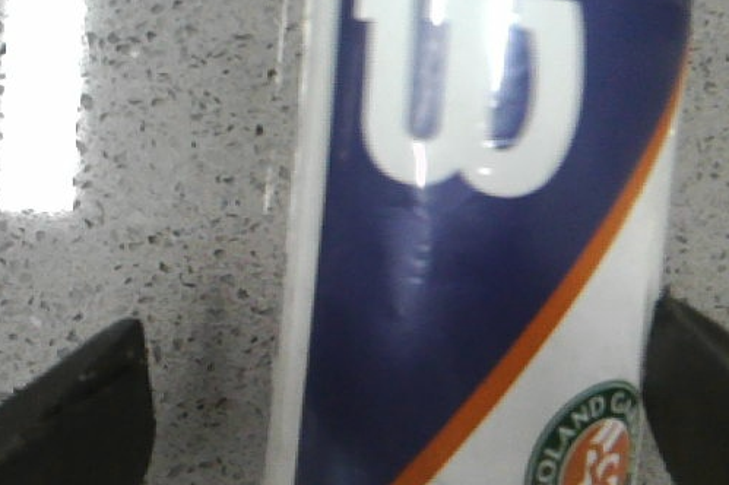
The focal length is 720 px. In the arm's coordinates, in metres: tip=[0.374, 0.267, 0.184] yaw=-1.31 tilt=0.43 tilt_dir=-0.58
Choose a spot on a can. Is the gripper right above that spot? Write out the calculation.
Can: pixel (498, 6)
Going straight down, the gripper lands at: (404, 363)
Gap right in the picture ≈ 0.009 m
Gap up in the picture ≈ 0.054 m
Picture right, in the arm's axes = (cos(yaw), sin(yaw)) = (cos(-1.31), sin(-1.31)) = (0.258, -0.966)
Picture up, in the arm's axes = (-sin(yaw), cos(yaw)) = (0.966, 0.258)
Move = gap right * picture right + gap up * picture up = 0.009 * (0.258, -0.966) + 0.054 * (0.966, 0.258) = (0.054, 0.005) m
Target = tip + move = (0.374, 0.267) + (0.054, 0.005) = (0.428, 0.272) m
Distance to move = sqrt(0.054^2 + 0.005^2) = 0.054 m
Lined up (within 0.02 m)? 0.054 >= 0.02, so no
